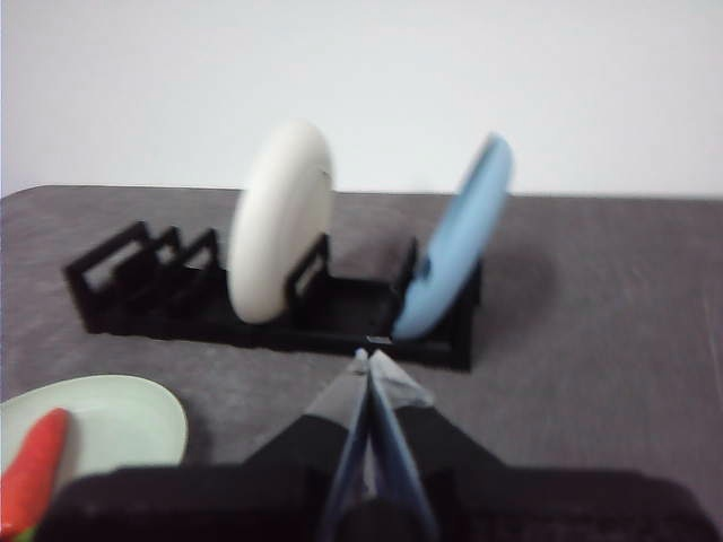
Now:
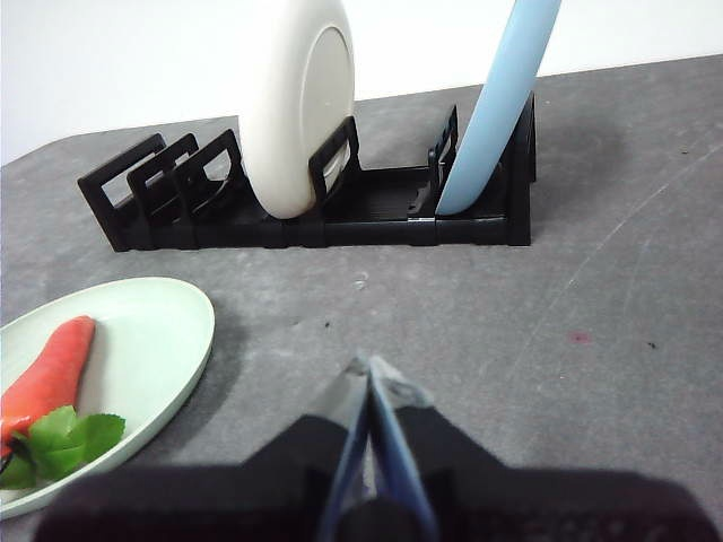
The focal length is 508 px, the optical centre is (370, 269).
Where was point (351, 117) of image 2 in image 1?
[324, 235]
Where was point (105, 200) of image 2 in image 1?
[85, 285]
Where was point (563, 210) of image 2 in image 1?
[500, 340]
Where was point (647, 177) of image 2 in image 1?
[571, 316]
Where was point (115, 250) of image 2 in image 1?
[88, 331]
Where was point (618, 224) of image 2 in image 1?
[543, 360]
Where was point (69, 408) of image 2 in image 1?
hidden
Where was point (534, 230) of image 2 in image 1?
[473, 357]
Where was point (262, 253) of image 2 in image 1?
[231, 351]
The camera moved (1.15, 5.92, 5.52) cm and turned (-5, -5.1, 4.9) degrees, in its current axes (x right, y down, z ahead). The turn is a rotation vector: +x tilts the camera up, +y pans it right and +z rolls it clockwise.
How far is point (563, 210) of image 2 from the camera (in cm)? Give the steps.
Match in image 1: (500, 340)
Lens distortion: small
Corrected for the turn = (500, 340) rotated by (5, 5.1, -4.9) degrees = (552, 283)
Shift in y = 283 - 210 = 73 px
Pixels from centre = 283 - 269 = 14 px
Depth = (focal length · move down - pixels from centre · move ahead) / shift = (508 · 5.92 - 14 · 5.52) / 73 = (3007.36 - 77.28) / 73 = 2930.08 / 73 = 40.1 cm
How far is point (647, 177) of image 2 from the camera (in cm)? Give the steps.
Match in image 1: (571, 316)
Lens distortion: small
Corrected for the turn = (571, 316) rotated by (5, 5.1, -4.9) degrees = (626, 253)
Shift in y = 253 - 177 = 76 px
Pixels from centre = 253 - 269 = -16 px
Depth = (focal length · move down - pixels from centre · move ahead) / shift = (508 · 5.92 - (-16) · 5.52) / 76 = (3007.36 - (-88.32)) / 76 = 3095.68 / 76 = 40.7 cm
